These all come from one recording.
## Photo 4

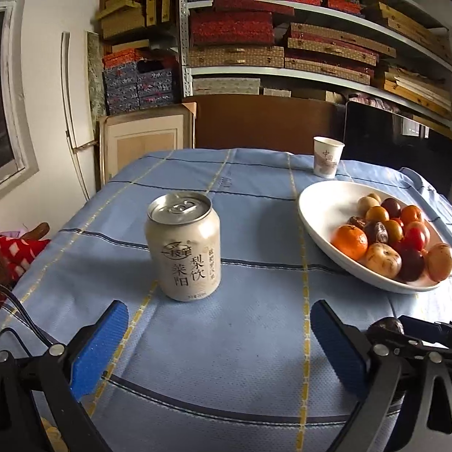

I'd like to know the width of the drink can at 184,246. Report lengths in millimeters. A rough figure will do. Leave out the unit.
61

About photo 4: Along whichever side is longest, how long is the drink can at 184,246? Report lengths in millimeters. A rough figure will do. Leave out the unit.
103

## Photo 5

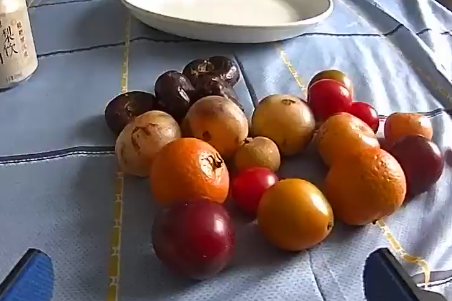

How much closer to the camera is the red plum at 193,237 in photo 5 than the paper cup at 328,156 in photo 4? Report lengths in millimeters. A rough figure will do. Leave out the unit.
258

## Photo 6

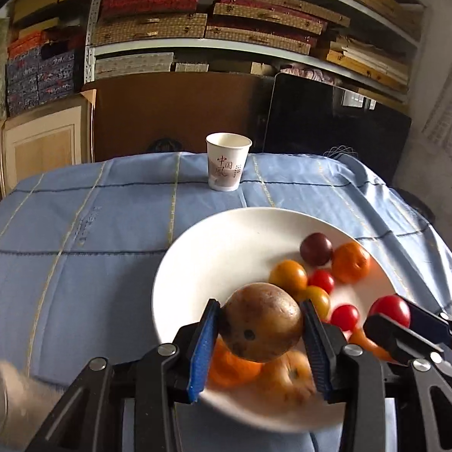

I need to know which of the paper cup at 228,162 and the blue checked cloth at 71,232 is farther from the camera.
paper cup

